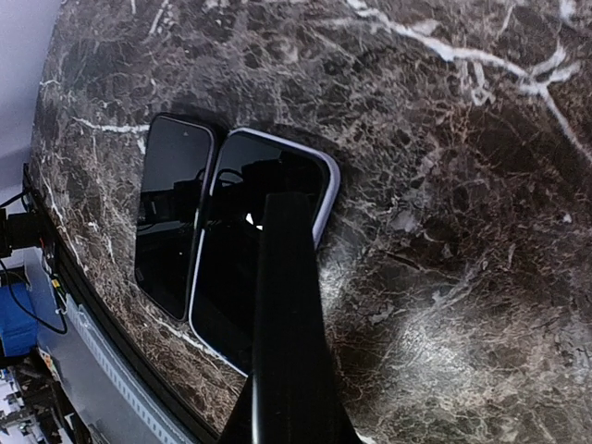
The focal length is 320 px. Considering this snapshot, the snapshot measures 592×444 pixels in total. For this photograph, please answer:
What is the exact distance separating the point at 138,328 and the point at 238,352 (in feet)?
0.505

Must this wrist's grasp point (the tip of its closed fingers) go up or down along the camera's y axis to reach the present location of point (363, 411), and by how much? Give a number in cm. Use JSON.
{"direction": "down", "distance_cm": 6.1}

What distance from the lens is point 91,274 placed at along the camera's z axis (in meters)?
0.342

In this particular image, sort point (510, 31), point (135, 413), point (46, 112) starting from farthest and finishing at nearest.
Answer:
point (46, 112) > point (135, 413) > point (510, 31)

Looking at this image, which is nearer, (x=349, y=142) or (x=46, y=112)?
(x=349, y=142)

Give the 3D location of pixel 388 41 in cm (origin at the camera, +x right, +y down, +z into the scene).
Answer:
(5.0, -9.0, 13.4)

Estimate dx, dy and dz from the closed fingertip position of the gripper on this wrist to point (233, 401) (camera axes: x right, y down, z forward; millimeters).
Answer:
(-44, 91, 130)

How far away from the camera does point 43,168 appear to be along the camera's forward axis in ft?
1.421

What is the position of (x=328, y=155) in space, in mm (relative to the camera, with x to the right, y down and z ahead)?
(21, -33, 156)

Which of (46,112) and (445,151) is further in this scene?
(46,112)

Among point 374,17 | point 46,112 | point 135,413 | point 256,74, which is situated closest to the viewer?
point 374,17

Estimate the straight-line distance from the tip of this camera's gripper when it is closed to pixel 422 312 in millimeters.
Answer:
81

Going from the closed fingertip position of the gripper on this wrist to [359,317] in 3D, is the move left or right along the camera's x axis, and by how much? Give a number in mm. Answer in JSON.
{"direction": "right", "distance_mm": 38}

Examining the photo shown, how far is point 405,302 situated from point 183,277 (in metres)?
0.148

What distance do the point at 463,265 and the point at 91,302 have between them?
41.7 centimetres

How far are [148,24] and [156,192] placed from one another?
6.45 inches

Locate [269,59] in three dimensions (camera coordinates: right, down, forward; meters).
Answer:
(-0.011, -0.096, 0.171)

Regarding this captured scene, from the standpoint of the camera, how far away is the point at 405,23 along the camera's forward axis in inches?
5.02

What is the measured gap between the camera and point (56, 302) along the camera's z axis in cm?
44.4

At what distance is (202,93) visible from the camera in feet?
0.664

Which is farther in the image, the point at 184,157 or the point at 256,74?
the point at 184,157

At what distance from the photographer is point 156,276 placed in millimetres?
232

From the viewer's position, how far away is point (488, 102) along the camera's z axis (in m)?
0.114

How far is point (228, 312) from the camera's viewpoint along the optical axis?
19.4 cm

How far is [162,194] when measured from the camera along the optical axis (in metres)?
0.216

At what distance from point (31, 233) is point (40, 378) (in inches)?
142.52

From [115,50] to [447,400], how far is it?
40.8 cm
